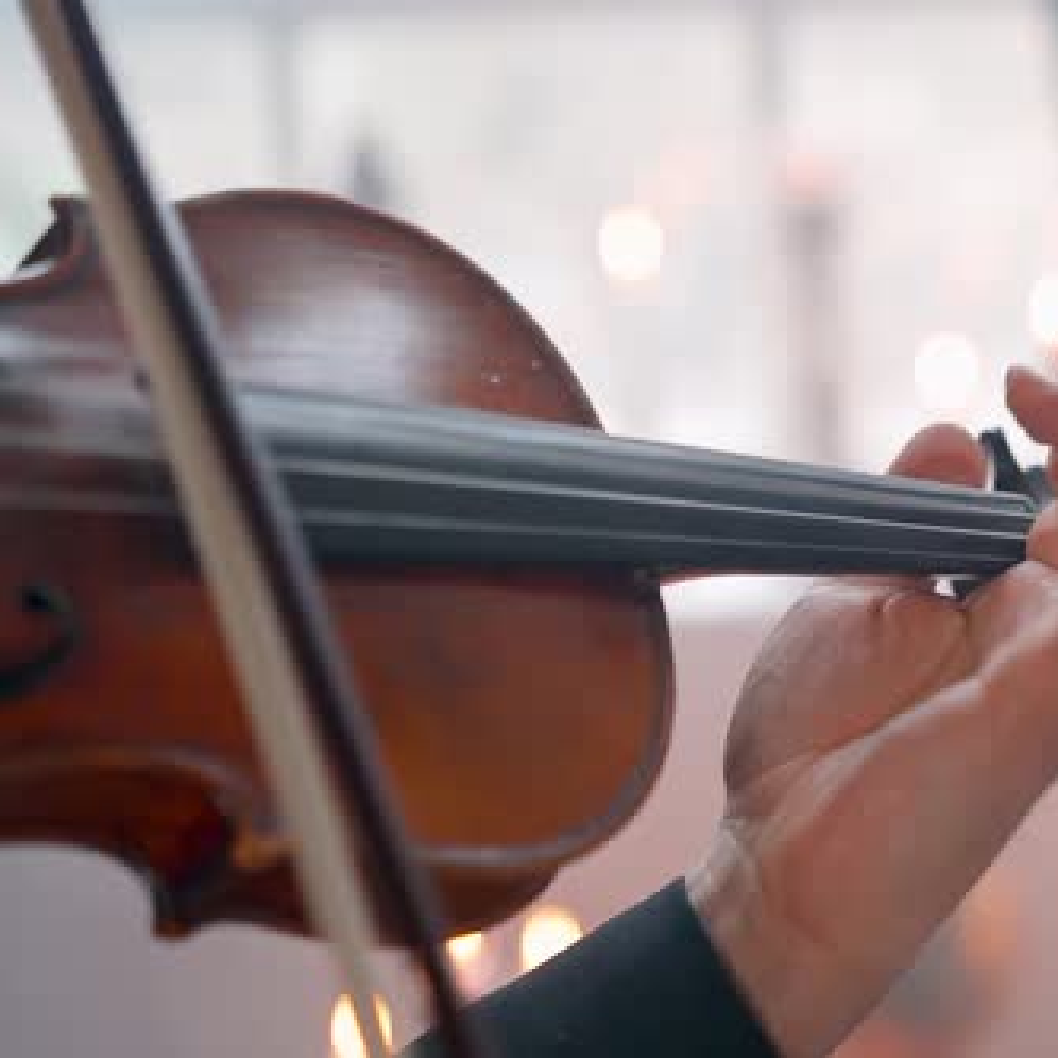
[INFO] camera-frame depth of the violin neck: 890 millimeters.
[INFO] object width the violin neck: 34 millimeters.
